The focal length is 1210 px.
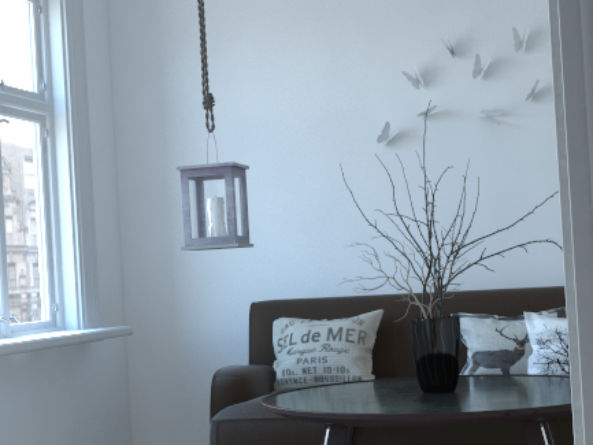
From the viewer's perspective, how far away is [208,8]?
6052 millimetres

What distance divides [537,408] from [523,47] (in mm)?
2284

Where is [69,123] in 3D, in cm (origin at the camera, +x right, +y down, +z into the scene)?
(-105, -46, 558)

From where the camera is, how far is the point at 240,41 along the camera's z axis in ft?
19.7

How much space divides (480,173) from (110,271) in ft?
6.11

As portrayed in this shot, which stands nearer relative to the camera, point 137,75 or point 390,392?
point 390,392

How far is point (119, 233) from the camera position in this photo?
616 centimetres

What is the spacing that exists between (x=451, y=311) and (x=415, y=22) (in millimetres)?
1373

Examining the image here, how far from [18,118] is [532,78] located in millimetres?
2318

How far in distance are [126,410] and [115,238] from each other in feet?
2.86

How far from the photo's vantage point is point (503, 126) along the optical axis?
564 cm

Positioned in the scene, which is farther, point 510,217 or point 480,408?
point 510,217

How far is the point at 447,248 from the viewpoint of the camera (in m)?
5.70

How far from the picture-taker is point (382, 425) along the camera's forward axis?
3.85 metres

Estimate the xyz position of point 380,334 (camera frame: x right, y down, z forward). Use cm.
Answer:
(37, 51, 550)

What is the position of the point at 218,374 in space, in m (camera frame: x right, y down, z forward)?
(-0.34, 0.65, 5.19)

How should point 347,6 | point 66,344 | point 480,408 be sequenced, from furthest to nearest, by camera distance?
point 347,6, point 66,344, point 480,408

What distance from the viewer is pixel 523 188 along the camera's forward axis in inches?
221

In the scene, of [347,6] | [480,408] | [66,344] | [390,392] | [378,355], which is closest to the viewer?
[480,408]

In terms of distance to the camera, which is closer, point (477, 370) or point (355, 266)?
point (477, 370)

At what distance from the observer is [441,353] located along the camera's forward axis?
4.33 m

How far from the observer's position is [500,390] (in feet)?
14.3

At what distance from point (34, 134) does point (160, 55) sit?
0.91m
